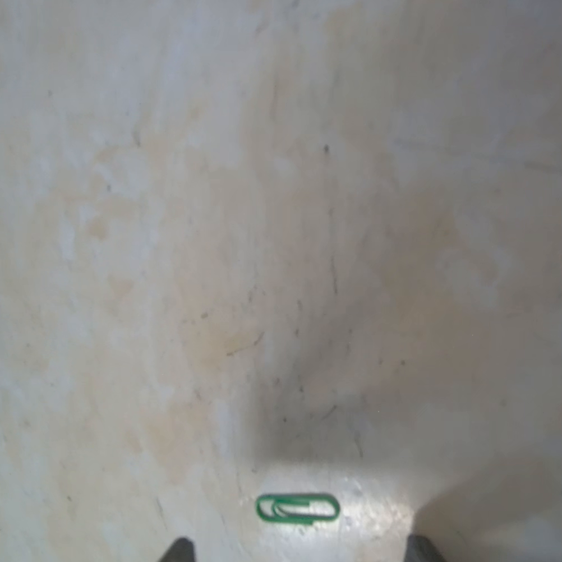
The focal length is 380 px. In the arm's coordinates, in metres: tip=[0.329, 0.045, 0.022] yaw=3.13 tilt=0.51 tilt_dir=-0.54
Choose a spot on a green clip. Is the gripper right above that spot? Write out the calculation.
Green clip: pixel (298, 508)
Going straight down, the gripper lands at: (321, 520)
Offset right in the image ≈ -0.007 m
Offset up in the image ≈ 0.001 m
Image right, in the arm's axes = (cos(yaw), sin(yaw)) = (cos(3.13), sin(3.13)) = (-1.000, 0.012)
Image up, in the arm's axes = (-sin(yaw), cos(yaw)) = (-0.012, -1.000)
Move = offset right × image right + offset up × image up = -0.007 × (-1.000, 0.012) + 0.001 × (-0.012, -1.000) = (0.007, -0.001) m
Target = tip + move = (0.329, 0.045) + (0.007, -0.001) = (0.336, 0.044) m
Length of the move = √(0.007² + (-0.001)²) = 0.007 m
Lined up (within 0.02 m)? 0.007 < 0.02, so yes
